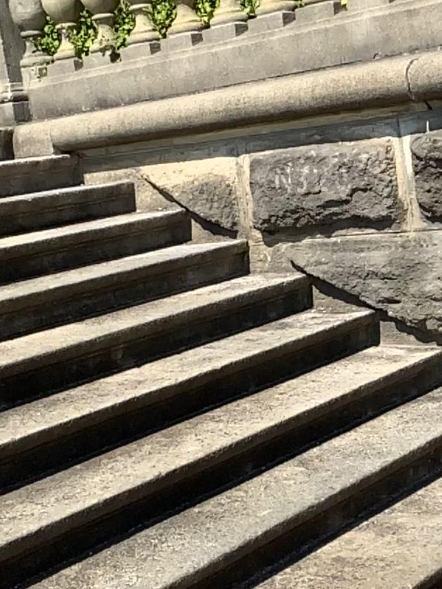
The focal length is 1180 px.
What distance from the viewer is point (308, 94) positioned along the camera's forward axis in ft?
14.9

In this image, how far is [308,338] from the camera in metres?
4.43

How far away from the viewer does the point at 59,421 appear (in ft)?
11.5

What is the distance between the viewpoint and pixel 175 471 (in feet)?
11.1

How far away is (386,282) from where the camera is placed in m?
4.46

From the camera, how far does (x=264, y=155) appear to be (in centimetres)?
466

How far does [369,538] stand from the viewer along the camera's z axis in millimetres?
3306

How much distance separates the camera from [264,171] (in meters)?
4.69

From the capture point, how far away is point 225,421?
3.68 m
